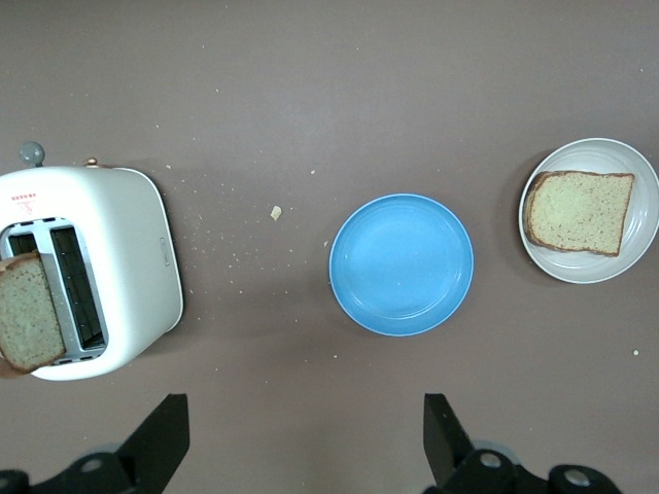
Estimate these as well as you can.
Prompt: Exceeds 0.09 meters in width: the blue plate seen at (402, 265)? Answer yes or no.
Response: yes

Prompt: Estimate depth: the blue plate seen at (402, 265). Answer in m.
Response: 0.567 meters, roughly.

Prompt: Which one's nearer, the beige plate seen at (591, 271) or the white toaster?
Response: The white toaster sits closer.

Prompt: How long would a straight line from the white toaster seen at (124, 258) to the beige plate seen at (591, 271) be (m)?
Response: Straight line: 0.607 meters.

